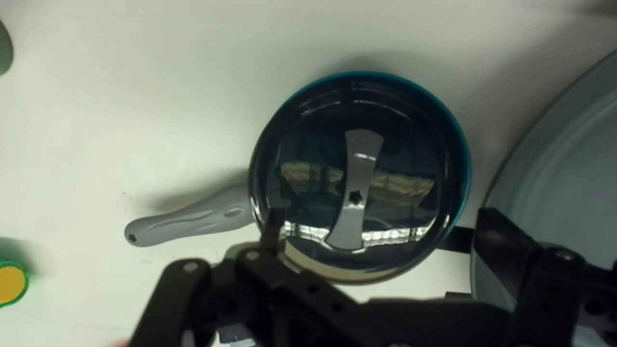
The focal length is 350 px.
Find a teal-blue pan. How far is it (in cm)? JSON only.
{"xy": [466, 159], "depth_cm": 17.8}
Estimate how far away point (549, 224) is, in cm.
20.5
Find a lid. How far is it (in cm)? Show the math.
Location: (359, 183)
Opposite edges: (309, 86), (392, 275)
Apparent size = √((392 - 309)² + (275 - 86)²) = 206 px
True size ≈ 11.3 cm
Distance from the camera = focal length · true size / apparent size = 350 · 11.3 / 206 = 19.2 cm
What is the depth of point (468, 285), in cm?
23.1
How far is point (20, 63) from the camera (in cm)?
22.4
